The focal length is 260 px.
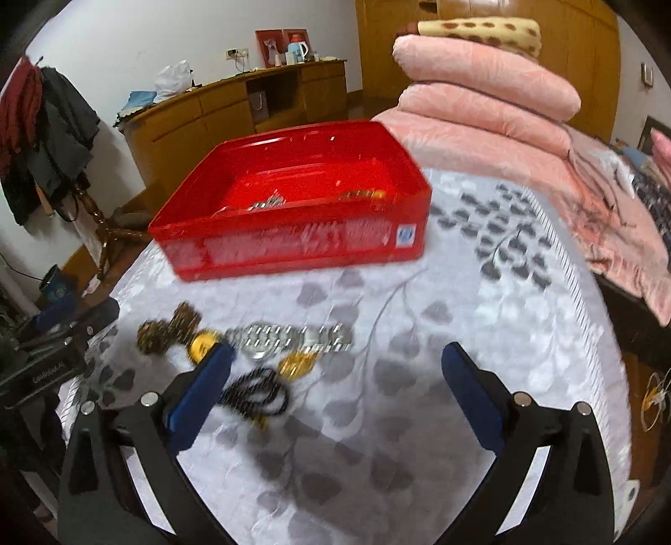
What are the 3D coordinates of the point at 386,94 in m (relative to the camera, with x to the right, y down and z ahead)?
(0.724, -2.608, 3.015)

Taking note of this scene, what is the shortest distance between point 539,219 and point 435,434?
0.958 feet

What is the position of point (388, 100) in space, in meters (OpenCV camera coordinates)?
(0.697, -2.358, 2.846)

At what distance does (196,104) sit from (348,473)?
1702mm

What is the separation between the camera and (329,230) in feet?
0.628

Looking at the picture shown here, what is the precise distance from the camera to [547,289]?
0.596 ft

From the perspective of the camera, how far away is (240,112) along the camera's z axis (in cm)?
138.5

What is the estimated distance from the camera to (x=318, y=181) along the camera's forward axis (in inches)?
13.24

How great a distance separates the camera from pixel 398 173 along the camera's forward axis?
27.7cm

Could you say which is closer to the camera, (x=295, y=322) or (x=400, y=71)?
(x=295, y=322)

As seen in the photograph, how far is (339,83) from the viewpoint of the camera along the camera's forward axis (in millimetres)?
2087

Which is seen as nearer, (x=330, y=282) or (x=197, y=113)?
(x=330, y=282)

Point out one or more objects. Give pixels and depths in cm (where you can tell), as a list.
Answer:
- red plastic box (294, 247): 20.2 cm
- black cord (256, 395)
- silver watch band (289, 338)
- brown bead bracelet (167, 328)

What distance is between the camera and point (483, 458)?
0.108 metres

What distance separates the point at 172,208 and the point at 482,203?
0.356 metres

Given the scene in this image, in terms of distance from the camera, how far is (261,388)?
0.151 metres

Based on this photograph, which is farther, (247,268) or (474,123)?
(474,123)

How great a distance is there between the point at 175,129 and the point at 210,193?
127.8 cm
